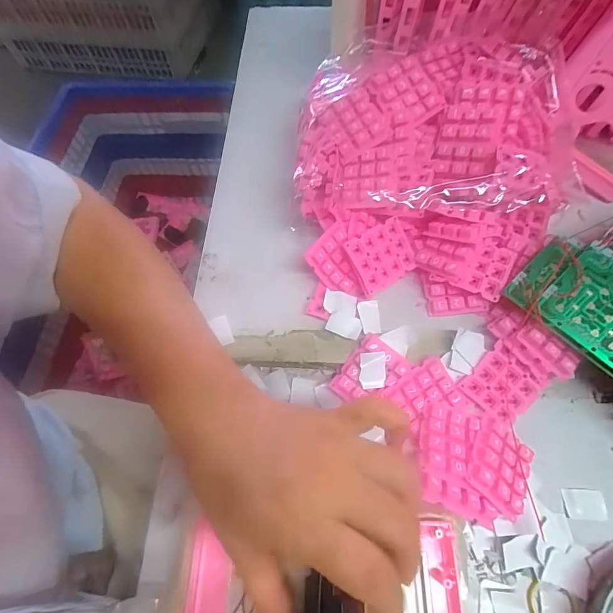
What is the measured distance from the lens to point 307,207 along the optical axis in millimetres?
347

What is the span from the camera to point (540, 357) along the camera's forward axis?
0.29m

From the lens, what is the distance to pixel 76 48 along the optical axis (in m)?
1.58

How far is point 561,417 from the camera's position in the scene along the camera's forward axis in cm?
30.3

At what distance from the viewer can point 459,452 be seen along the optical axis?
10.52 inches

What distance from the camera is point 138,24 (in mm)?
1416

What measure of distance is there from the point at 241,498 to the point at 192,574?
103 millimetres

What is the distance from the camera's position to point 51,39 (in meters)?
1.57

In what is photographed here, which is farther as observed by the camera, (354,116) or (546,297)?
(354,116)

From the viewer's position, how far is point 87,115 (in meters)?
0.98

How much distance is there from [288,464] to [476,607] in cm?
18.7

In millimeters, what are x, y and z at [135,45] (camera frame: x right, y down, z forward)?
(-695, -1059, 1497)

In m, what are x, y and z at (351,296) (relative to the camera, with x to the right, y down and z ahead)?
(0.041, -0.009, 0.333)

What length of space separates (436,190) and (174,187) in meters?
1.08

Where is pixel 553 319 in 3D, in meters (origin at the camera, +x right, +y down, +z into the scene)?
(0.192, 0.010, 0.287)

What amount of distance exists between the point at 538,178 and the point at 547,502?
25.7 cm

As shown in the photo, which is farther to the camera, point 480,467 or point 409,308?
point 409,308

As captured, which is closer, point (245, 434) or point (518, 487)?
point (245, 434)

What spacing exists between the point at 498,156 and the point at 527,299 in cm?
12.1

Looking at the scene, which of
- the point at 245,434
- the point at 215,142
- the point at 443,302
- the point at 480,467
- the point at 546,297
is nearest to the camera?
the point at 245,434

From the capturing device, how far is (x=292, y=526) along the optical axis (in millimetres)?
167

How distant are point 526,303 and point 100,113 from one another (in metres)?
1.12

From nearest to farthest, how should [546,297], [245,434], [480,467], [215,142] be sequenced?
1. [245,434]
2. [480,467]
3. [546,297]
4. [215,142]
